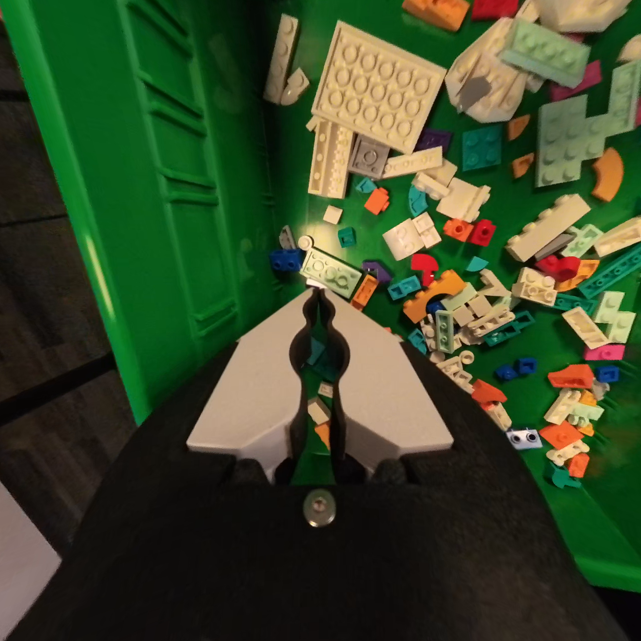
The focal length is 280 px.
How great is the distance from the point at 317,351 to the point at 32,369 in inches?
70.18

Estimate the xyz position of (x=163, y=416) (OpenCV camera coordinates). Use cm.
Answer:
(-4.0, 2.5, 7.1)

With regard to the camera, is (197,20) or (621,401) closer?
(197,20)

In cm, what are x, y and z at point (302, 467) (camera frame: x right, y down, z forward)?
(-1.3, 10.6, 20.0)

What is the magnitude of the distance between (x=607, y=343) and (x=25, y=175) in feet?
5.148

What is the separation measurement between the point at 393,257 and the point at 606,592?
0.380 m

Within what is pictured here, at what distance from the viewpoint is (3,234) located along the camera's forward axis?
110.7 centimetres

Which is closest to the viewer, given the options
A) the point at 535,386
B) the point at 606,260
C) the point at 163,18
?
the point at 163,18

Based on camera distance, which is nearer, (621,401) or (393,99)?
(393,99)

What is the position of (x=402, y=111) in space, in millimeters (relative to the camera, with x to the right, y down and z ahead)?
(36, -92, 121)

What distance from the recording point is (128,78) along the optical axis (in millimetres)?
74

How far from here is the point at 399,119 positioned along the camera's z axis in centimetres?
12.1

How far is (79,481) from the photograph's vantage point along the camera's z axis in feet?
5.199

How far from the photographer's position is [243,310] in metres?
0.129

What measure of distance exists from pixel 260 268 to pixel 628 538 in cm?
23.9

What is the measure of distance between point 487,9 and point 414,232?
87mm

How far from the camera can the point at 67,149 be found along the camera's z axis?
6.2cm

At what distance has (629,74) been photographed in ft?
0.349

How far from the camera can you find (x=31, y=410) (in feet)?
1.047

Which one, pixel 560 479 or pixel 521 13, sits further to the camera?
pixel 560 479

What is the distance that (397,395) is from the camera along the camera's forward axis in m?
0.077

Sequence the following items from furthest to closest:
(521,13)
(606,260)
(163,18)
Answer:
(606,260) > (521,13) > (163,18)

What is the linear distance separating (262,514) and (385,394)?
0.138 ft
